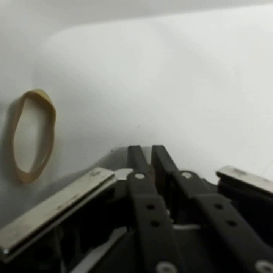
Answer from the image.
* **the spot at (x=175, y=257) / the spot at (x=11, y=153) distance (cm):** 12.1
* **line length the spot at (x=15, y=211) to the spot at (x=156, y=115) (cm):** 10.9
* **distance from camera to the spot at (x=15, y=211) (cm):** 17.1
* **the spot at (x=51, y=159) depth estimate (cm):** 16.8
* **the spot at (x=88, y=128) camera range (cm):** 16.8
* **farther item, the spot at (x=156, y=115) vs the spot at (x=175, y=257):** spot at (x=156, y=115)
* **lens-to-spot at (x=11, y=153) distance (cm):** 15.8
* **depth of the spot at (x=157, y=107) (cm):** 17.3
